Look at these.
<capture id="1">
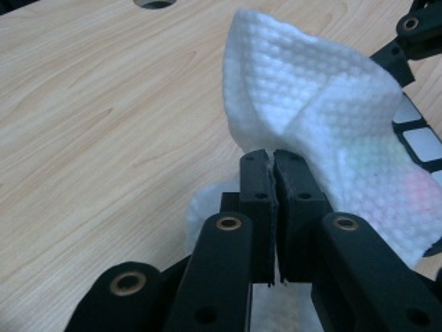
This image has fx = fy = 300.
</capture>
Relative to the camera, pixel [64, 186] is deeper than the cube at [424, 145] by 10 cm.
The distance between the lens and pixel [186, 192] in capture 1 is 21 cm.
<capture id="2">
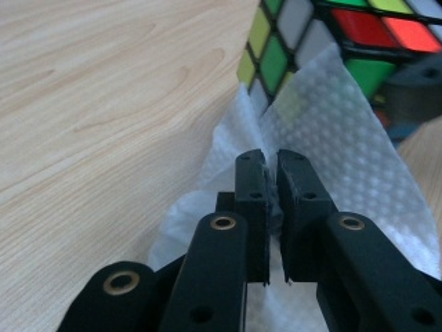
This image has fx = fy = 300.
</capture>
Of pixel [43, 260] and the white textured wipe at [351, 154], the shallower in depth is the white textured wipe at [351, 154].
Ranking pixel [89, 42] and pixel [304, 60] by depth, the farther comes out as pixel [89, 42].
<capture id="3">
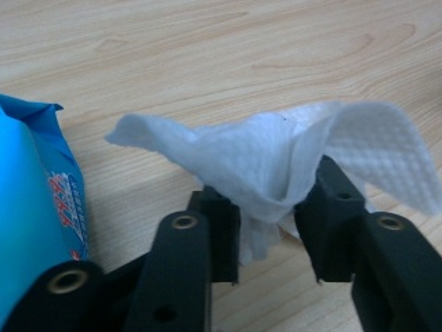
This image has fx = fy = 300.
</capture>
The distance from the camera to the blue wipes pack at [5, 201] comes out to 9 cm.
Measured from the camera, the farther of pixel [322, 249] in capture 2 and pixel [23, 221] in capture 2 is pixel [23, 221] in capture 2.
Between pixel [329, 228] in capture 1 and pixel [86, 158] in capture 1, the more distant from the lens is pixel [86, 158] in capture 1.
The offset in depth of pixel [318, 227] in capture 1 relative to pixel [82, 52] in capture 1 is -22 cm.
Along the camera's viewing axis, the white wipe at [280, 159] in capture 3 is 10 cm out.
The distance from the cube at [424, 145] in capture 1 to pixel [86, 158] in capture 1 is 21 cm.
